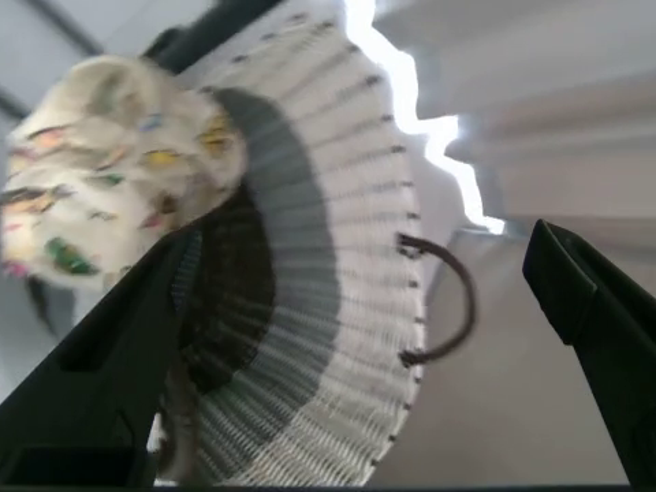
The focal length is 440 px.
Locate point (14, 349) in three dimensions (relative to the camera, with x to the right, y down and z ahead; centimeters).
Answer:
(-46.9, 15.4, 64.7)

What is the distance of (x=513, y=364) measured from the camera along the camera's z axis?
1.04 meters

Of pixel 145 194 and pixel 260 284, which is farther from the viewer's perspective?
pixel 260 284

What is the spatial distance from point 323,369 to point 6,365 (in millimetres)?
474

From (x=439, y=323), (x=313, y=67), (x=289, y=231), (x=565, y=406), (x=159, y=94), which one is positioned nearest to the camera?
(x=159, y=94)

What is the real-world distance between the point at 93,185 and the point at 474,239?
1.22 metres

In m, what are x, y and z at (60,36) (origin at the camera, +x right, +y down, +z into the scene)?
(-0.394, -0.309, 0.638)

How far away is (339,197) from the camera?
558 millimetres

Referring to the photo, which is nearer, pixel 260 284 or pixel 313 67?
pixel 313 67

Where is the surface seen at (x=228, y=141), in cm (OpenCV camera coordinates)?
(-6.6, -6.9, 29.1)

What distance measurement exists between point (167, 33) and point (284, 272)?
1.430 ft

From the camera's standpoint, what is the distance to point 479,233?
4.329ft

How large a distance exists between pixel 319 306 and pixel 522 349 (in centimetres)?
64.6

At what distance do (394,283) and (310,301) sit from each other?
0.578ft

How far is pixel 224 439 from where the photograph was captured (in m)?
0.60

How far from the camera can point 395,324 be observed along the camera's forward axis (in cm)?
52.0

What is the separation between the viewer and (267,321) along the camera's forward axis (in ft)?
2.37

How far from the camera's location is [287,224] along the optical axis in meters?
0.65

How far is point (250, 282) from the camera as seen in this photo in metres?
0.74

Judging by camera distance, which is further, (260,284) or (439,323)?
(439,323)

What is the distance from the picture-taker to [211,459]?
0.57 meters

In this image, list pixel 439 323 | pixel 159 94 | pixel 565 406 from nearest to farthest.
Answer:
pixel 159 94 < pixel 565 406 < pixel 439 323

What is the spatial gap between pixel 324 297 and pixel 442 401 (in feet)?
2.03
